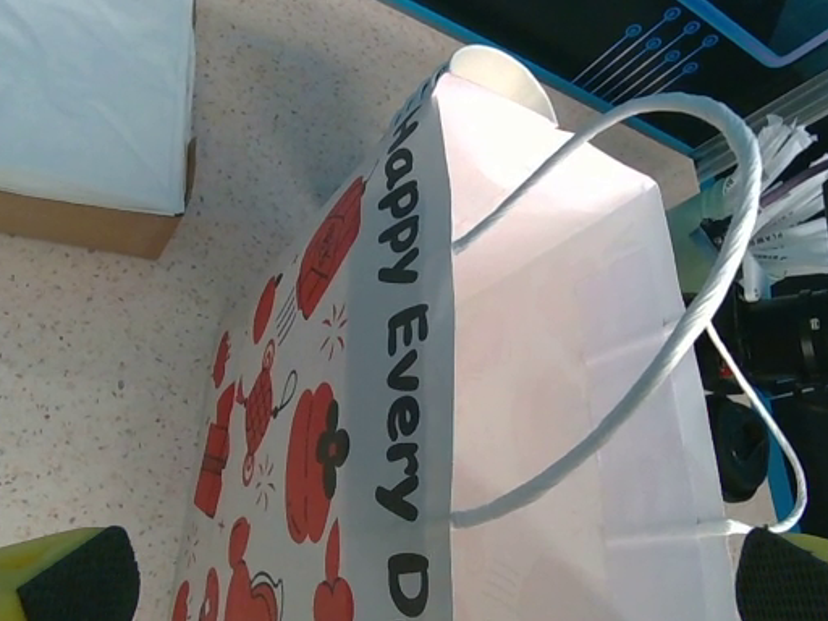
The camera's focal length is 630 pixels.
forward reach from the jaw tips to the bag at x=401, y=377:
8 centimetres
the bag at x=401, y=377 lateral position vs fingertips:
1 centimetre left
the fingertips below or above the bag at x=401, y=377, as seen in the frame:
below
